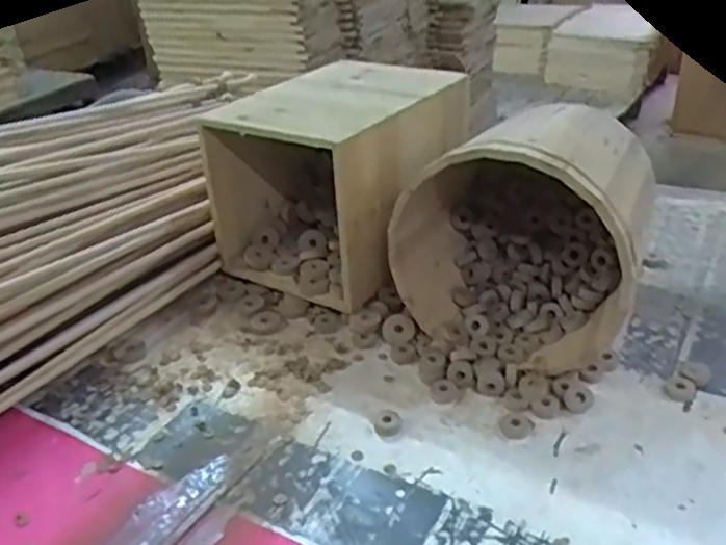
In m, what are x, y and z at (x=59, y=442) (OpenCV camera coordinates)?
(-0.286, 0.161, 0.665)

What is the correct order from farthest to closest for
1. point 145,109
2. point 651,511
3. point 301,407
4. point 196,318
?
1. point 145,109
2. point 196,318
3. point 301,407
4. point 651,511

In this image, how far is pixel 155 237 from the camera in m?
0.79

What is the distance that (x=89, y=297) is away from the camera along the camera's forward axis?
0.75m

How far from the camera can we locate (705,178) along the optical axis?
218.2 cm

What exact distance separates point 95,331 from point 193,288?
0.13 meters

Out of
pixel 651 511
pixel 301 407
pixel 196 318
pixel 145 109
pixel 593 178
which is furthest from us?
pixel 145 109

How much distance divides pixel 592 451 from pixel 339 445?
0.22 meters

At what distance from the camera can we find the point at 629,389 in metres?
0.66

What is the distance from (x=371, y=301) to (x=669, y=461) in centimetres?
33.7

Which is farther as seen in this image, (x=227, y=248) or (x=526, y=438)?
(x=227, y=248)

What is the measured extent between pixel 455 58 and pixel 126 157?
108.7cm

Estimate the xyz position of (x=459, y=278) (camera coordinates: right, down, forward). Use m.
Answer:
(0.104, 0.006, 0.760)

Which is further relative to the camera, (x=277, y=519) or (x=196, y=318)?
(x=196, y=318)

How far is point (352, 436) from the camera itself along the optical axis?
2.082 feet

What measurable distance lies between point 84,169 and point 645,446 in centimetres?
66.6

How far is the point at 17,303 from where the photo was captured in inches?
27.21

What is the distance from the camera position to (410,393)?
2.228 ft

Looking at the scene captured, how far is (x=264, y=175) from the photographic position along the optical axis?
0.84 metres

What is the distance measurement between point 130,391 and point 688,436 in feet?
1.73

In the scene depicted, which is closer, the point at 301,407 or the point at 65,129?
the point at 301,407

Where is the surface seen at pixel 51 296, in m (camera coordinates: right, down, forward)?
(-0.316, 0.025, 0.714)

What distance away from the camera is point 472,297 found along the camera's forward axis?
29.32 inches
